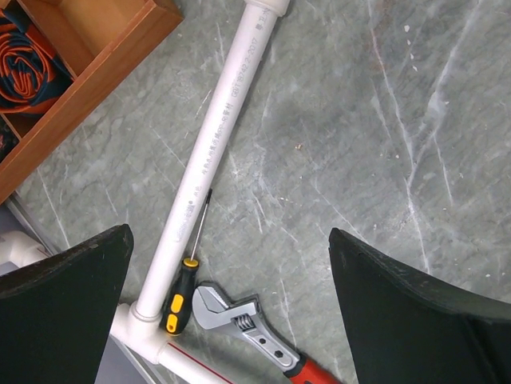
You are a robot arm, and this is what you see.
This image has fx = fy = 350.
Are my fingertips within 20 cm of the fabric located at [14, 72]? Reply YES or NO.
NO
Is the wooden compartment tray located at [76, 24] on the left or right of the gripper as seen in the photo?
To line up with the wooden compartment tray located at [76, 24], the gripper must shift left.
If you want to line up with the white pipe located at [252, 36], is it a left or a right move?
Relative to the gripper, the white pipe located at [252, 36] is on the right.
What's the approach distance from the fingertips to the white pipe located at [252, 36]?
The along-axis distance from the fingertips to the white pipe located at [252, 36] works out to 17.1 cm.
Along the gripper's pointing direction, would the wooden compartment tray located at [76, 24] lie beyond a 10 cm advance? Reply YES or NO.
YES
